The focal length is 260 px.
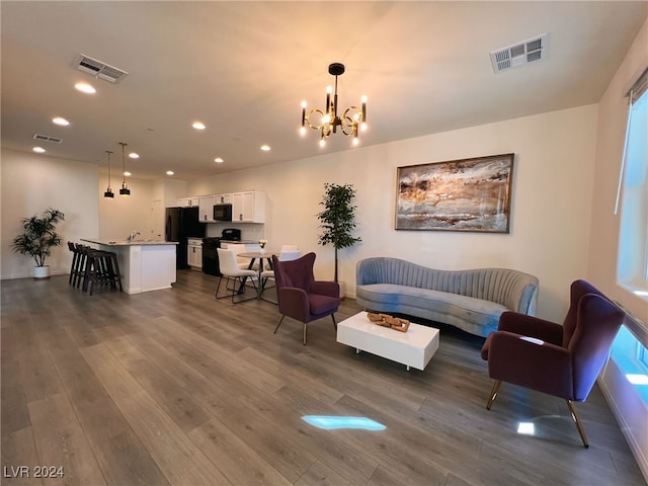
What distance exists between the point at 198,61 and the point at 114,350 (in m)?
2.96

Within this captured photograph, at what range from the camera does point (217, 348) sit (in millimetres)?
2818

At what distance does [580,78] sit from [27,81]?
5.65 metres

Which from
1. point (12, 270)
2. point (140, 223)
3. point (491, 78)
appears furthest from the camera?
point (140, 223)

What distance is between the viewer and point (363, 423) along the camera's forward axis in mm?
1804

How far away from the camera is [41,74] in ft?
8.62

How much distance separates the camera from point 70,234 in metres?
6.47

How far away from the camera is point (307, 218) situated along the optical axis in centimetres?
575

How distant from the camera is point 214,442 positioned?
63.4 inches

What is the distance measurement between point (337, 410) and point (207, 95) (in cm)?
346

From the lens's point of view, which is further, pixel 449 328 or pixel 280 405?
pixel 449 328

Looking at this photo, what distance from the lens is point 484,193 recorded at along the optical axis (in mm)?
3678

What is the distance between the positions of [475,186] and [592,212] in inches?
49.9

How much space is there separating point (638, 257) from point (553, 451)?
1659 millimetres

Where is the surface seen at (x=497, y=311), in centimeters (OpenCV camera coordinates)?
(188, 74, 282)

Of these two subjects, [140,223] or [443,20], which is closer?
[443,20]

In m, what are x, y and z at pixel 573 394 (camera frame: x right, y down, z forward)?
(1.62, 0.98, 1.69)

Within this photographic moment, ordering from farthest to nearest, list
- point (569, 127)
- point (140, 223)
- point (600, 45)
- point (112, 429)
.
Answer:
point (140, 223) > point (569, 127) > point (600, 45) > point (112, 429)

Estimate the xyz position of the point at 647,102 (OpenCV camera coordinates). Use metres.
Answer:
(2.55, -1.11, 2.06)

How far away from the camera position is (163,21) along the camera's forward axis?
6.33ft

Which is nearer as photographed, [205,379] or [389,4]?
[389,4]

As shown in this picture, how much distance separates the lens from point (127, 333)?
3104 millimetres

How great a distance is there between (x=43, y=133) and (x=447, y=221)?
6809 millimetres
